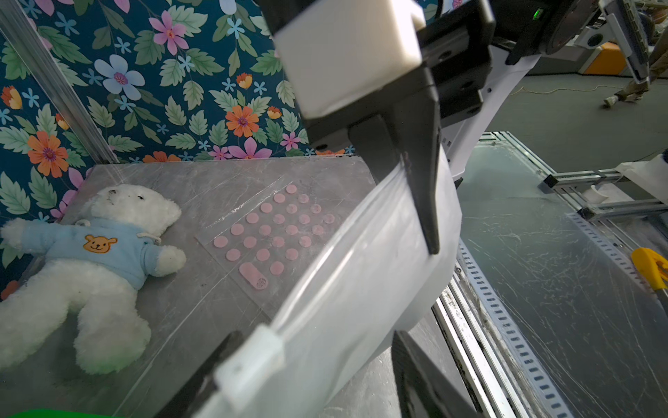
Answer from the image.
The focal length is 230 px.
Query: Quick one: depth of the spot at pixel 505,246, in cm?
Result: 52.3 cm.
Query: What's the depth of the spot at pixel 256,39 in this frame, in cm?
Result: I'd say 50.9 cm.
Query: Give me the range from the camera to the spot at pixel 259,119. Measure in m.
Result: Maybe 0.639 m.
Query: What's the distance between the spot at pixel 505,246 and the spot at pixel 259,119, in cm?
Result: Close to 67.1 cm.
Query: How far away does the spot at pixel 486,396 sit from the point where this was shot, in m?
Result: The depth is 0.349 m.
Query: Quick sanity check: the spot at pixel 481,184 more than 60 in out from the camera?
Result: No.
